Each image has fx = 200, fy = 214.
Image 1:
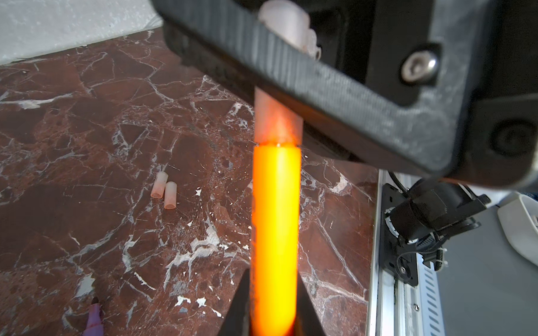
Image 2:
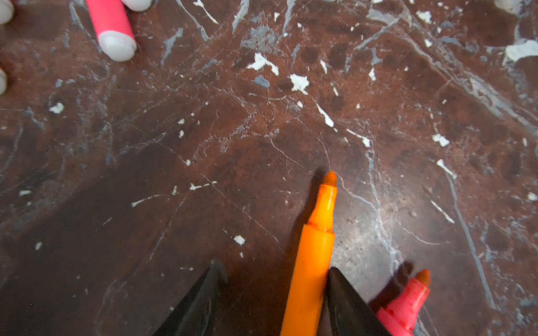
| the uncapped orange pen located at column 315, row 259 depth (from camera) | 4in |
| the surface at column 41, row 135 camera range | 4in |
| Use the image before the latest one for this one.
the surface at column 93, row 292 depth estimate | 9in |
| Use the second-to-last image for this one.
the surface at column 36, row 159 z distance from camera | 11in |
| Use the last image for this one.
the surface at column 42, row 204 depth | 4in |
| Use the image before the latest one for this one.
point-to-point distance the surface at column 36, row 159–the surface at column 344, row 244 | 19in |
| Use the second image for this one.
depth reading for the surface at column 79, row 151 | 4in |
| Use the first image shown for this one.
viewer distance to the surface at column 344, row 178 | 18in |
